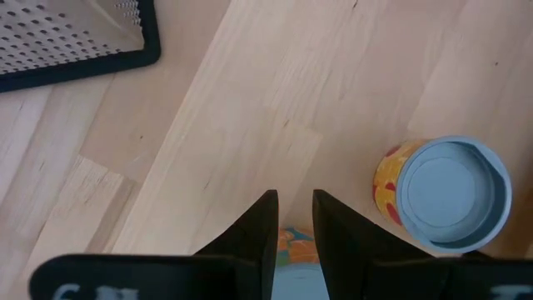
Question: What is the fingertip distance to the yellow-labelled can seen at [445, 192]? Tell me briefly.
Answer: 10.4 cm away.

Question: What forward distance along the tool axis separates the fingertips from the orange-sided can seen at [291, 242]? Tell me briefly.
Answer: Roughly 3.0 cm ahead of the tips.

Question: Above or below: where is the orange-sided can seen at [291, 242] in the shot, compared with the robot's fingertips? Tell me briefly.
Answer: In the shot, the orange-sided can seen at [291, 242] is below the robot's fingertips.

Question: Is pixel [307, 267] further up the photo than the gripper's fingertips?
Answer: No.

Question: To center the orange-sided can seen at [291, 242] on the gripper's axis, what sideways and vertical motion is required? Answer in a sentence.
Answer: The gripper should go 0.3 cm right and 4.5 cm down.

